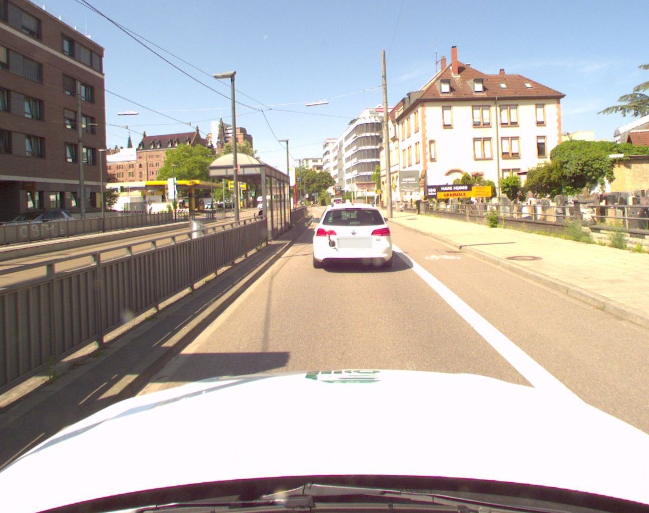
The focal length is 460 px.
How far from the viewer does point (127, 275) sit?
5418mm

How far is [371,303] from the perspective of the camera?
22.5 feet

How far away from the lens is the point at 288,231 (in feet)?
67.8

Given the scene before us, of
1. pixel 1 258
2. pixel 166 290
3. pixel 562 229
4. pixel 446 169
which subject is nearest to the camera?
pixel 166 290

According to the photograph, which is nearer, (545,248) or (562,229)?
(545,248)

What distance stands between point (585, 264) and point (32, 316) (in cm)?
916

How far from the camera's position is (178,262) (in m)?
7.01

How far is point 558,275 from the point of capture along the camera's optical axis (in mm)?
8027

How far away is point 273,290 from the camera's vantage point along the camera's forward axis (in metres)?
7.84

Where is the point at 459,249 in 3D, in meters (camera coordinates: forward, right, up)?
(13.60, 4.04, 0.22)

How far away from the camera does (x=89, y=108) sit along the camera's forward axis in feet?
138

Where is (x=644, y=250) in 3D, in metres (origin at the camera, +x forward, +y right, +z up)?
(9.93, 7.02, 0.14)

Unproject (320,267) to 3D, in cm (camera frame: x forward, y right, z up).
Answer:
(978, -9, -20)

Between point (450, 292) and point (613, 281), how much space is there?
2630mm

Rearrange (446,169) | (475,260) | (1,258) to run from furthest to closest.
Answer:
1. (446,169)
2. (1,258)
3. (475,260)

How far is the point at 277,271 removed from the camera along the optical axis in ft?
32.9

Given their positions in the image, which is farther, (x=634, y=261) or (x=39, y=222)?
(x=39, y=222)

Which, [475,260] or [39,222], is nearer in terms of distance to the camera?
[475,260]

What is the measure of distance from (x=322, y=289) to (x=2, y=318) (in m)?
5.81

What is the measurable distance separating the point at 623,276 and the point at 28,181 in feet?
126

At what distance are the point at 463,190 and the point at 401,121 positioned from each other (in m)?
24.1

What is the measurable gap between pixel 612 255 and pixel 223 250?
8314mm

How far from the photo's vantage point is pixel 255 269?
9.69 metres
